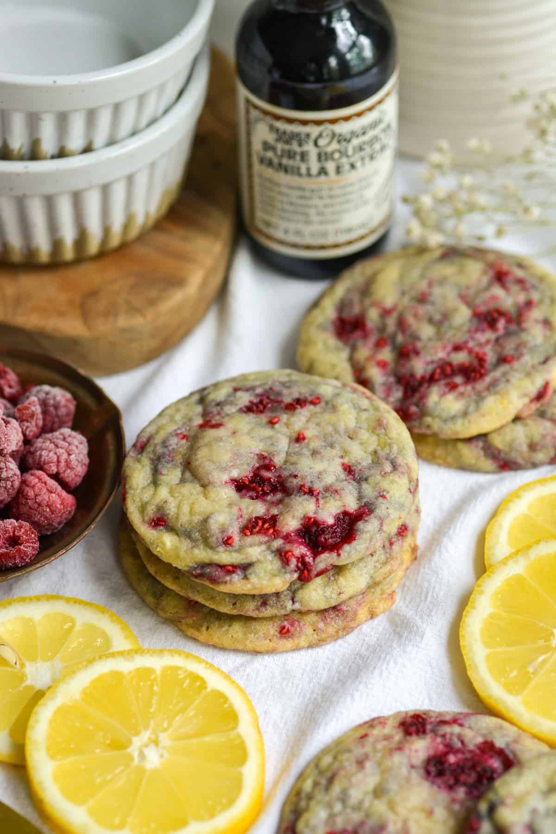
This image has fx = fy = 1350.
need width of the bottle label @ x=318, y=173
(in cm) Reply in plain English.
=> A grasp on the bottle label @ x=318, y=173 requires a jaw opening of about 6.0cm.
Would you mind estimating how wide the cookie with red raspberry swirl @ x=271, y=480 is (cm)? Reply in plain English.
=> The physical width of the cookie with red raspberry swirl @ x=271, y=480 comes out to 8.5cm.
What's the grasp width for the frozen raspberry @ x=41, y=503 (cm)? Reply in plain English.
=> Measured across, the frozen raspberry @ x=41, y=503 comes to 1.7cm.
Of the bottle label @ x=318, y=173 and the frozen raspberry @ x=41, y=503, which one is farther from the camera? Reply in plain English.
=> Of the frozen raspberry @ x=41, y=503 and the bottle label @ x=318, y=173, the one with the larger depth is the bottle label.
